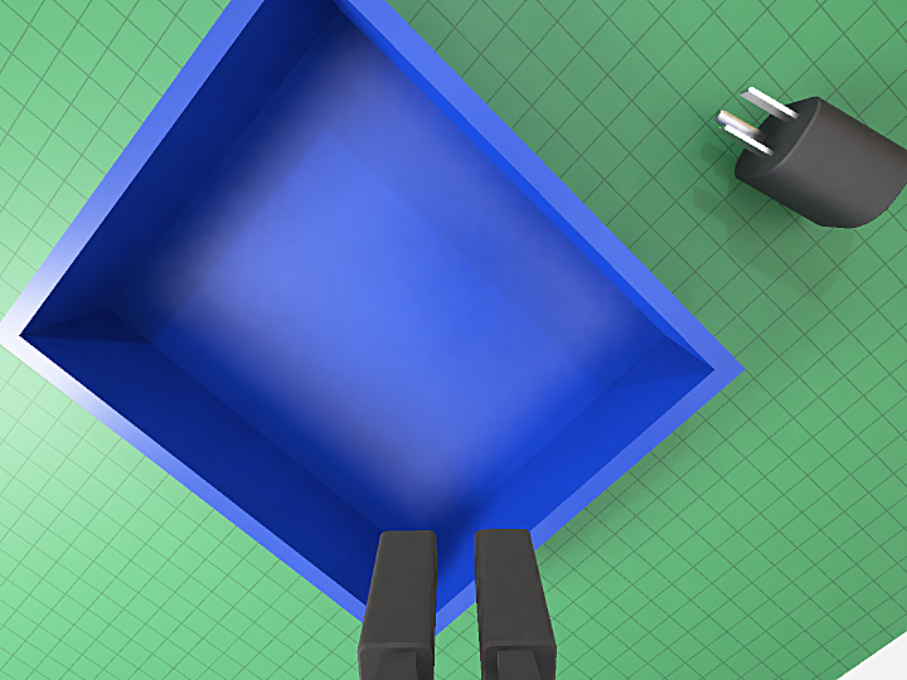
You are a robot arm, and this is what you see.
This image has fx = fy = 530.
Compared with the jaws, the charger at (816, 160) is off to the right.
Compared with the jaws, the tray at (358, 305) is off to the left.
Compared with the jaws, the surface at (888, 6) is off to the right.
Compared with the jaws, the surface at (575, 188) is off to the right.
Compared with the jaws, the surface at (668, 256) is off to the right.
